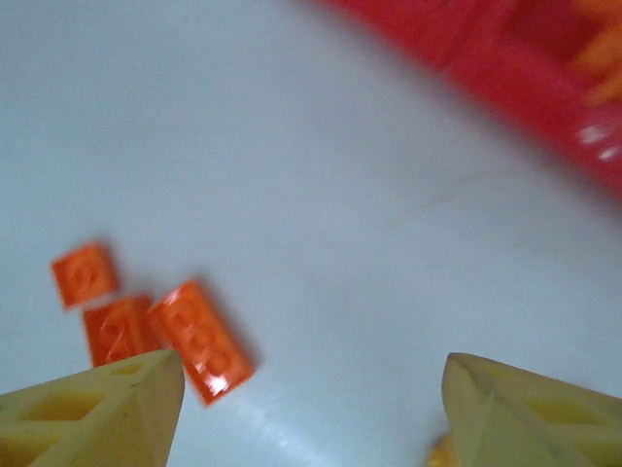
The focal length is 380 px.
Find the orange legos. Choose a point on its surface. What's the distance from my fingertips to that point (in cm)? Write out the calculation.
Where the fingertips would meet: pixel (314, 370), depth ≈ 9.4 cm
Orange legos: pixel (147, 326), depth ≈ 21.6 cm
Forward = object depth − fingertip depth = 21.6 − 9.4 = 12.2 cm
Right of the fingertips ≈ -9.3 cm
Down from the fingertips ≈ 1.9 cm
Distance = √(forward² + right² + down²) = √(12.2² + (-9.3)² + 1.9²) = 15.5 cm
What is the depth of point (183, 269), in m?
0.23
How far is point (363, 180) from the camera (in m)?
0.21
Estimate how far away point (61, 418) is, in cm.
7.2
